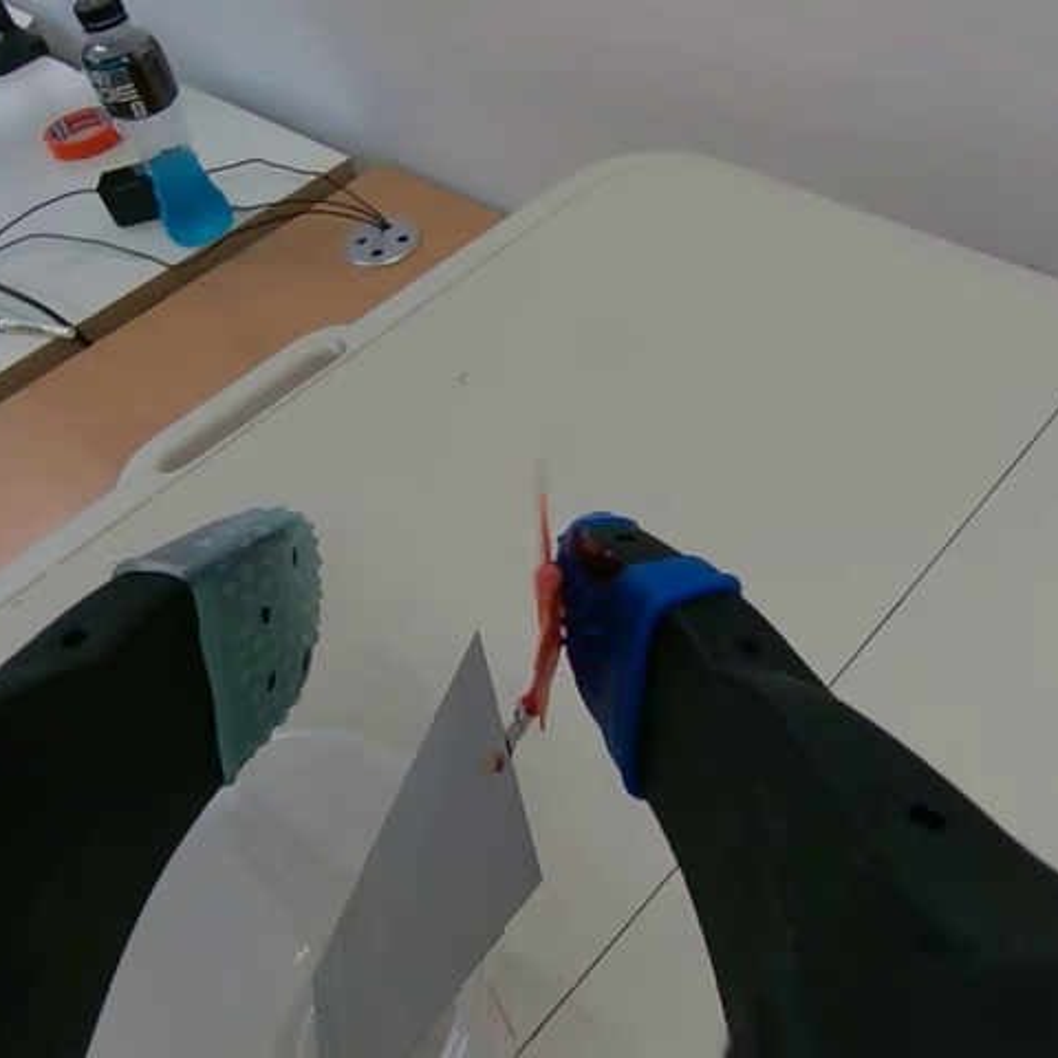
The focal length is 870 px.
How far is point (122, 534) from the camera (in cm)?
35.6
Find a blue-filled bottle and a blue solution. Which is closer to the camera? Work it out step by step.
Blue-filled bottle: at (124, 60), depth: about 73.9 cm
Blue solution: at (192, 203), depth: about 86.8 cm
Depths: 73.9 < 86.8
Closer to the camera: blue-filled bottle
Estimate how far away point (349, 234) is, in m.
0.87
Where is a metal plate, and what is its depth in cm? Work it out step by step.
Location: (375, 247)
Opposite edges: (346, 252), (419, 234)
Size in pixels = sqrt((419 - 346)^2 + (252 - 234)^2) = 75 px
Physical size: about 7.4 cm
Distance from the camera = focal length * physical size / size in pixels = 870 * 7.4 / 75 = 85.8 cm
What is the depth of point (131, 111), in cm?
77.4
